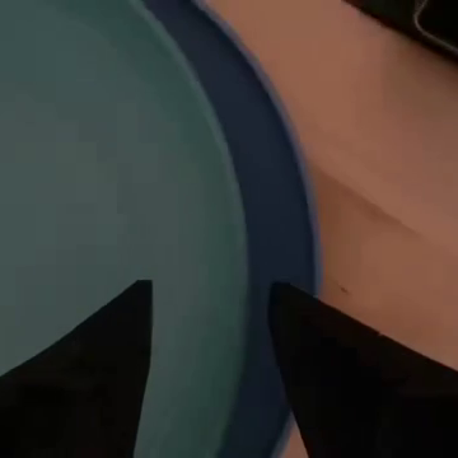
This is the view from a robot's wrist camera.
> vertical distance from gripper axis to the teal plate at [4, 176] (gripper frame) (centimeters)?
up: 1.9 centimeters
> Tell me the along-axis distance from the gripper's tips to the teal plate at [4, 176]. (Unit: centimeters)
approximately 7.4 centimeters
> Quick one: is the teal plate at [4, 176] leftward of the tool tip? Return a boolean.
true
